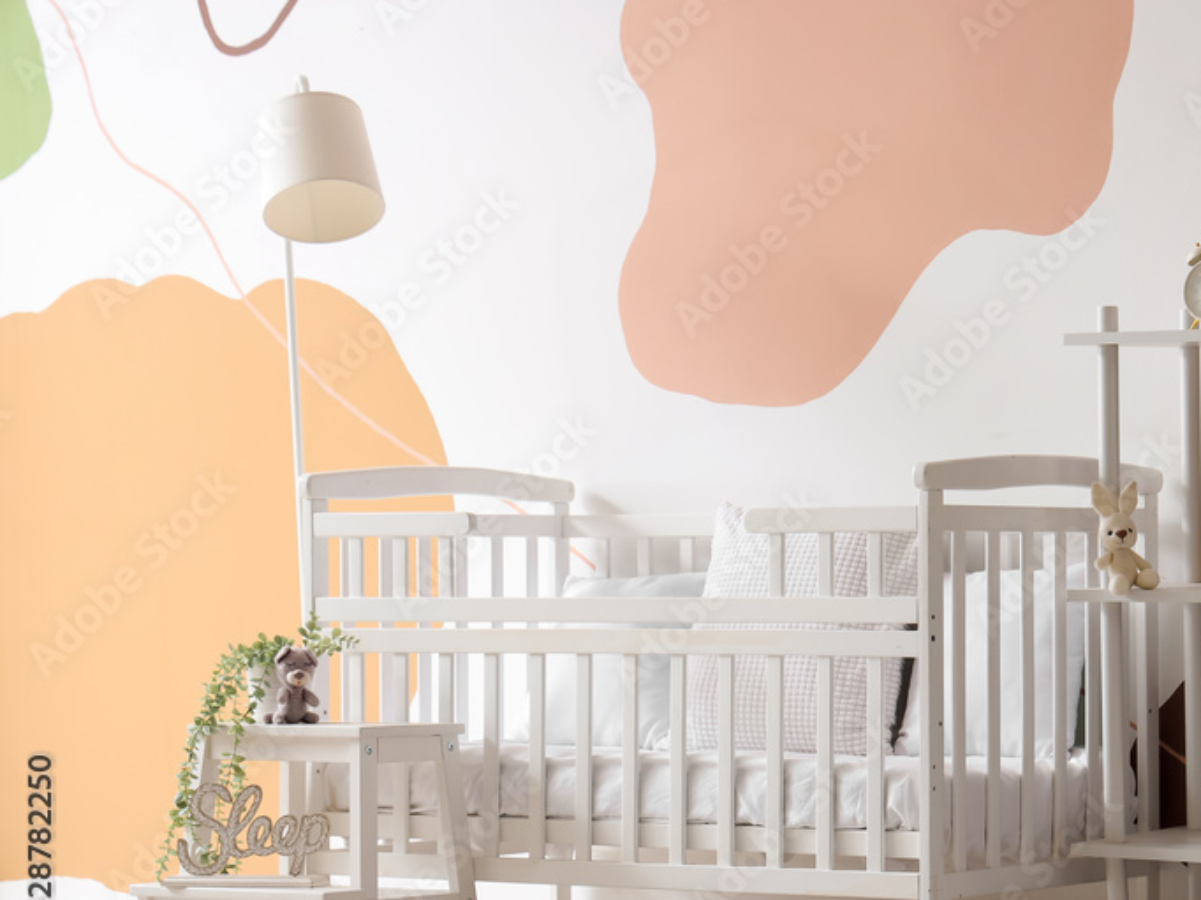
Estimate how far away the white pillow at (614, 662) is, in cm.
616.9
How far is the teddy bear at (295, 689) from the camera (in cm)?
553.4
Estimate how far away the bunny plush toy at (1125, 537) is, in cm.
523.4
